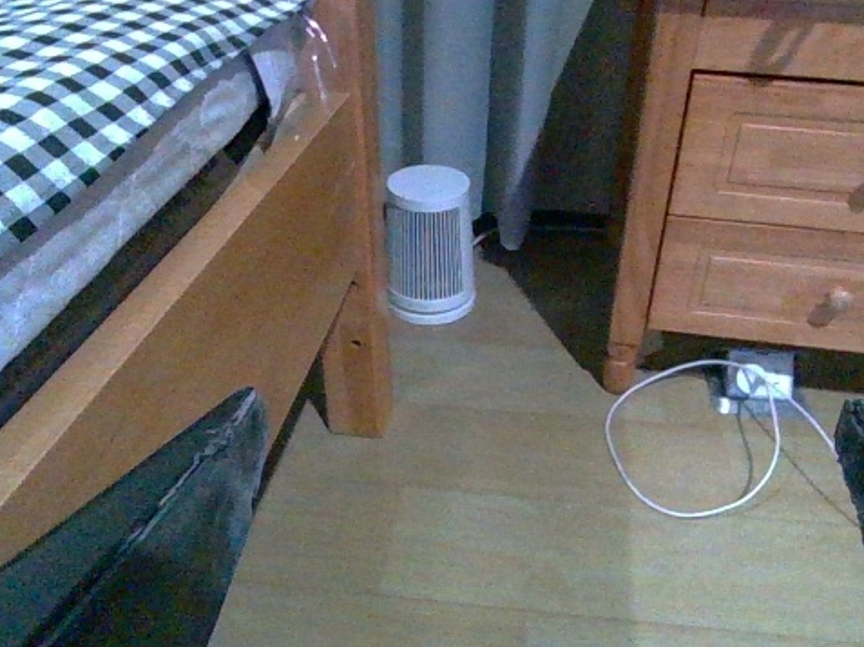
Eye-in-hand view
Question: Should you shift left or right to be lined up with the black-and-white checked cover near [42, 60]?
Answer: left

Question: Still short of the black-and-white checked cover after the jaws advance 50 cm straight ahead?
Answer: No.

